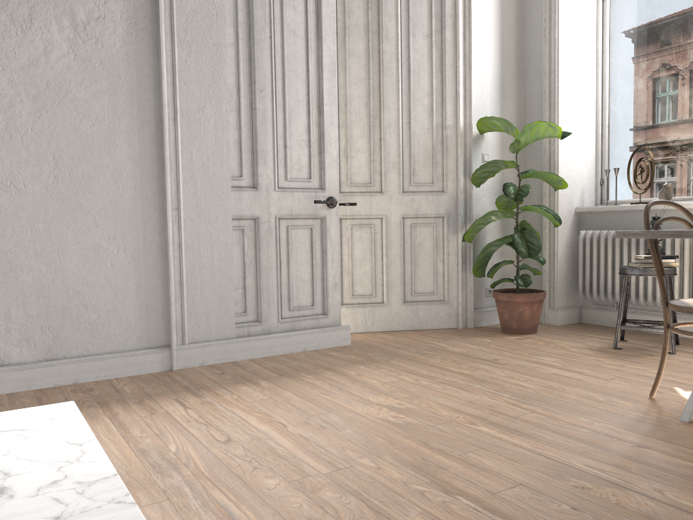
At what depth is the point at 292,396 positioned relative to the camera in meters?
2.92

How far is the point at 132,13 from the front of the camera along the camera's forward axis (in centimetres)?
334

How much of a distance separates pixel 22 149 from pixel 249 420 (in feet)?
6.05

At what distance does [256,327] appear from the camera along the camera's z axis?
12.6 ft

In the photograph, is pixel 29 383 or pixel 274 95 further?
pixel 274 95

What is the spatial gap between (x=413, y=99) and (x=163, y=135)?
2.02m

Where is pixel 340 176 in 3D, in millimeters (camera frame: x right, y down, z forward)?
(-49, -673, 4548)

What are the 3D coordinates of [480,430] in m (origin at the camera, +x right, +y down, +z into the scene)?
(0.53, 0.66, 2.39)

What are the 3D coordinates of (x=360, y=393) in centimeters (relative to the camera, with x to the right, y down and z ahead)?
(7, 63, 296)

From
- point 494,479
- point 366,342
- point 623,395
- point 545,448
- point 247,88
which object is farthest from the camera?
point 366,342

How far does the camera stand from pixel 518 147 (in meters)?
4.45

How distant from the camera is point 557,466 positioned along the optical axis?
2.02 m

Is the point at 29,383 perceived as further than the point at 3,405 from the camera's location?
Yes

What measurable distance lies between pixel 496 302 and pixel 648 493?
9.07 feet

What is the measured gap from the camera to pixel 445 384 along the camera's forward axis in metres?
3.08

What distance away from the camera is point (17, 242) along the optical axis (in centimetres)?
309

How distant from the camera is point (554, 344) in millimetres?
4054

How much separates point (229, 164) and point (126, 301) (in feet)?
3.34

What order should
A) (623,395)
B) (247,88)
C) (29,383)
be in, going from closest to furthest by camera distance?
(623,395), (29,383), (247,88)

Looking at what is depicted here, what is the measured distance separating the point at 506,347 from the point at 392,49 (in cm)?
236

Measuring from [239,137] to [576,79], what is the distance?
2.81 meters

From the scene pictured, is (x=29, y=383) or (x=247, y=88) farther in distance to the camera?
(x=247, y=88)

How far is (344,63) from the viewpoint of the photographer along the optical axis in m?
4.51
